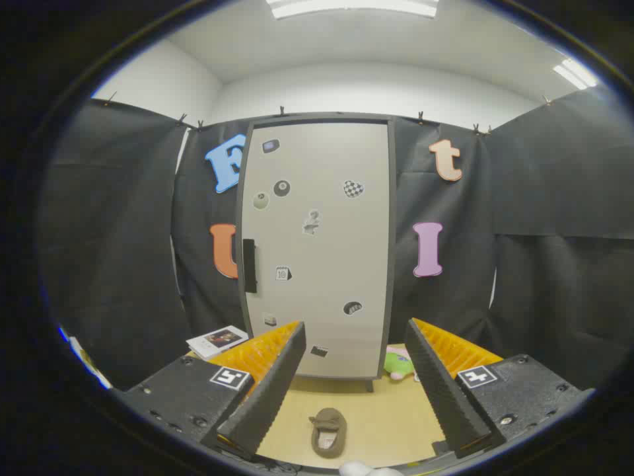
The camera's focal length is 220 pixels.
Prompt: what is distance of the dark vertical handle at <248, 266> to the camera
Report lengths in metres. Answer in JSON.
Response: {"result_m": 0.713}

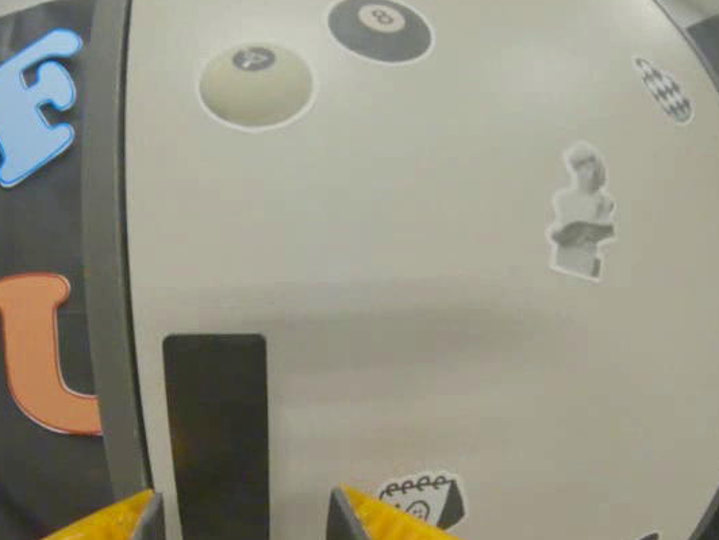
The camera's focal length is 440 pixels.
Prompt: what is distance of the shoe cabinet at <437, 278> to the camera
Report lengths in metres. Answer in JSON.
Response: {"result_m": 0.161}

